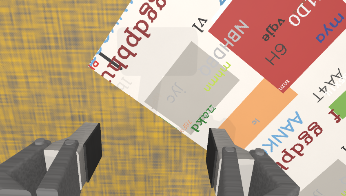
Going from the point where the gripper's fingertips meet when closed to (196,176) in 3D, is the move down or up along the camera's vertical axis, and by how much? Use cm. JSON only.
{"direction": "down", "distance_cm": 3.9}

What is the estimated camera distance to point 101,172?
20.6cm

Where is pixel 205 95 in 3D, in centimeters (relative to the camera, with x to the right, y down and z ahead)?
(2.5, -0.2, 18.2)

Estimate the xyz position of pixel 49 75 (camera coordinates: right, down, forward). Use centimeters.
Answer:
(-9.2, -1.7, 17.9)

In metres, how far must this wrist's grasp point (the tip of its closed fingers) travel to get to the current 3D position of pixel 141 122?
0.04

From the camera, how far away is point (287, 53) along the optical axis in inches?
6.74

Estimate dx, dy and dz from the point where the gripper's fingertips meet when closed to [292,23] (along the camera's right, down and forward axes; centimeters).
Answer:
(9.4, -7.9, 1.2)

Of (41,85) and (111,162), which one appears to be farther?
(111,162)

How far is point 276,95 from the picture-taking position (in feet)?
0.59

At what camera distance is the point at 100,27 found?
0.17 metres

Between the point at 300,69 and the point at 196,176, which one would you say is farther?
the point at 196,176

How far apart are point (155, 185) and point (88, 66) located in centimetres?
11.5

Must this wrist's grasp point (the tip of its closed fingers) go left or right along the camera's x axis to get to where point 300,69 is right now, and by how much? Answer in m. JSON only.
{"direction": "right", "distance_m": 0.104}

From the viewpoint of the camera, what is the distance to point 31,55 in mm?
174

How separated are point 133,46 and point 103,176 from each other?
0.378ft

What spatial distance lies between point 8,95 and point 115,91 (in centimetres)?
8.2

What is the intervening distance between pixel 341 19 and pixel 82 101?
194mm

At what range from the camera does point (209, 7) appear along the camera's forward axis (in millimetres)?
162

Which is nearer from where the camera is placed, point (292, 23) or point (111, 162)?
point (292, 23)

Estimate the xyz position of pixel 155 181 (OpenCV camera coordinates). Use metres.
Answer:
(-0.015, 0.072, 0.208)

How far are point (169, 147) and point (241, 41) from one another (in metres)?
0.10

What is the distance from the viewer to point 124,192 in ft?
0.69

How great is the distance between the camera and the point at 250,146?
19.5cm

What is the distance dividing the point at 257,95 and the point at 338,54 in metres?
0.06

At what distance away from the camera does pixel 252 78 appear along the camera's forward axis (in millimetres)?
177
